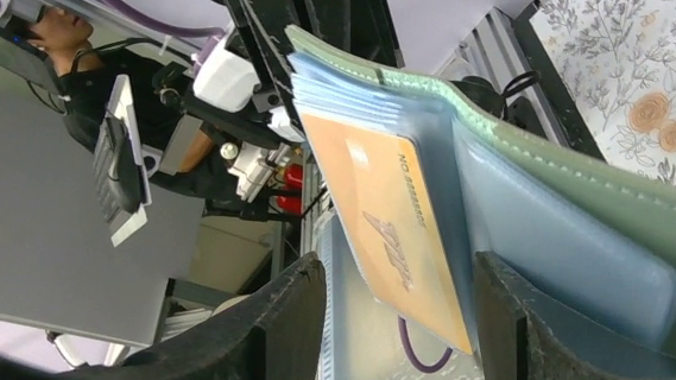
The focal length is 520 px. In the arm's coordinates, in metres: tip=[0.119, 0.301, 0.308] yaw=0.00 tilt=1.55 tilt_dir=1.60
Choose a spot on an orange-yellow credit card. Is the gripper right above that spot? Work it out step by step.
Orange-yellow credit card: at (392, 225)
Where the gripper would land: (420, 266)
Offset right in the image: about -0.001 m
Offset up in the image: about 0.012 m
Image right, in the arm's axes = (cos(yaw), sin(yaw)) = (cos(0.00), sin(0.00)) = (1.000, 0.000)
Image up, in the arm's axes = (-sin(yaw), cos(yaw)) = (0.000, 1.000)
Move = offset right * image right + offset up * image up = -0.001 * (1.000, 0.000) + 0.012 * (0.000, 1.000) = (-0.001, 0.012) m
Goal = tip + move = (0.119, 0.301) + (-0.001, 0.012) = (0.118, 0.313) m
Distance to move = sqrt((-0.001)^2 + 0.012^2) = 0.012 m
Lined up (within 0.02 m)? 0.012 < 0.02, so yes
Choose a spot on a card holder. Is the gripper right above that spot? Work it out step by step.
Card holder: at (630, 225)
Where the gripper would land: (420, 266)
Offset right in the image: about 0.065 m
Offset up in the image: about -0.021 m (measured in the arm's xy plane; from this camera angle, the point appears above the landing spot)
Image right, in the arm's axes = (cos(yaw), sin(yaw)) = (cos(0.00), sin(0.00)) = (1.000, 0.000)
Image up, in the arm's axes = (-sin(yaw), cos(yaw)) = (0.000, 1.000)
Move = offset right * image right + offset up * image up = 0.065 * (1.000, 0.000) + (-0.021) * (0.000, 1.000) = (0.065, -0.021) m
Goal = tip + move = (0.119, 0.301) + (0.065, -0.021) = (0.184, 0.280) m
Distance to move = sqrt(0.065^2 + (-0.021)^2) = 0.068 m
Lined up (within 0.02 m)? 0.068 >= 0.02, so no
